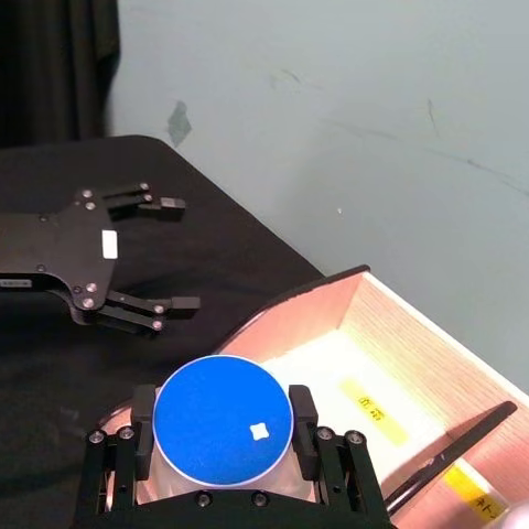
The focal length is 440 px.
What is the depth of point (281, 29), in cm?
47.1
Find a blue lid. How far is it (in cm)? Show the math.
Location: (223, 416)
Opposite edges: (154, 420), (292, 420)
Size in the image = 292 - 154 = 138 px
True size ≈ 4.8 cm
Depth = focal length * true size / size in the image = 440 * 4.8 / 138 = 15.3 cm
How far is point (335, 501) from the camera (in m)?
0.13
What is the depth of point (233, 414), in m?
0.15
